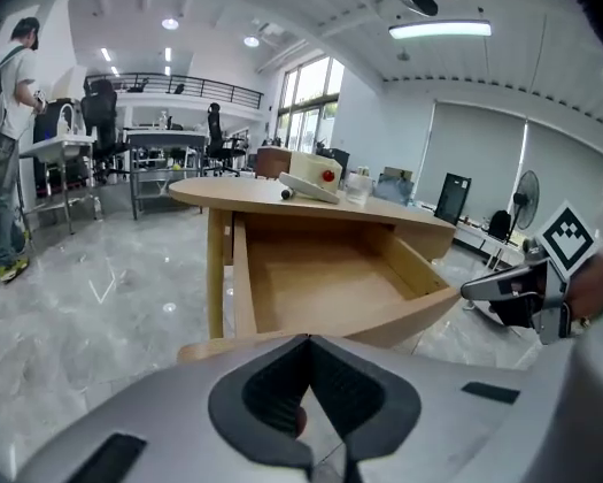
Question: If I'm looking through this camera, how far away is the spot at x=184, y=231?
Answer: 1.20 m

Question: Report the depth value at the spot at x=341, y=99.
Answer: 3.75 m

Question: Quick one: depth of the drawer at x=321, y=284?
Answer: 0.28 m

Question: What depth does the camera see the spot at x=428, y=169 at?
Answer: 2.82 m

Question: What distance separates the spot at x=238, y=225 from the camera?
Answer: 0.26 m

Question: Estimate the distance between the camera and the spot at x=439, y=178.
Answer: 2.72 m

